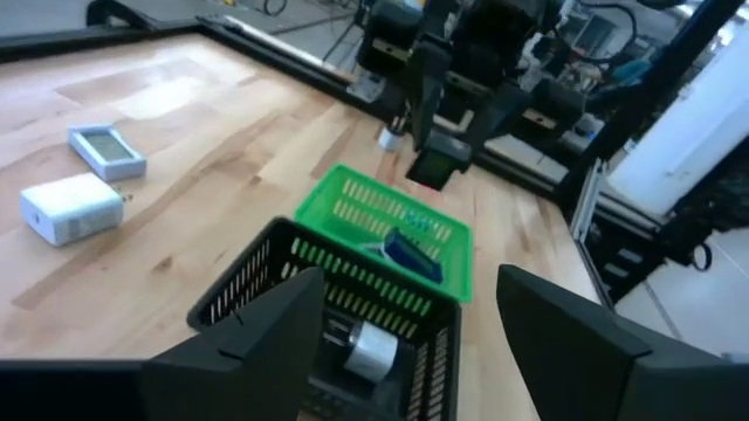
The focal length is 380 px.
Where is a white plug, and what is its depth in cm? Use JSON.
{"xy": [71, 206], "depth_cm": 24.6}
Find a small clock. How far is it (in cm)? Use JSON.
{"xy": [97, 142], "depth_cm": 32.6}
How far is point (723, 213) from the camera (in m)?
0.636
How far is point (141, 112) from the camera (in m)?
0.408
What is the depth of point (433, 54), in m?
0.287
